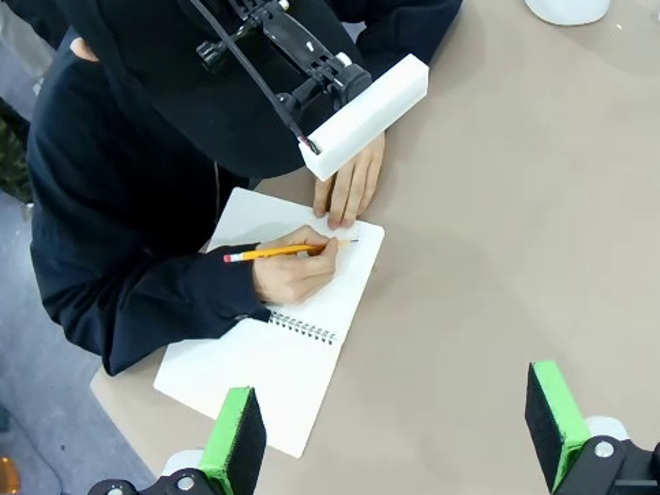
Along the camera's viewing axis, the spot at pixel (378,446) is five hundred one millimetres out.
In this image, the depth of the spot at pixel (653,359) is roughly four hundred fifty millimetres.
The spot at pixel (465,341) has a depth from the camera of five hundred ten millimetres.
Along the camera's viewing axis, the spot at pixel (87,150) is five hundred seventeen millimetres out.
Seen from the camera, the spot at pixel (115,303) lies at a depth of five hundred fifty-five millimetres.
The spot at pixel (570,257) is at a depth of five hundred five millimetres.
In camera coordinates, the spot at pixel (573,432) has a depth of ninety-six millimetres.
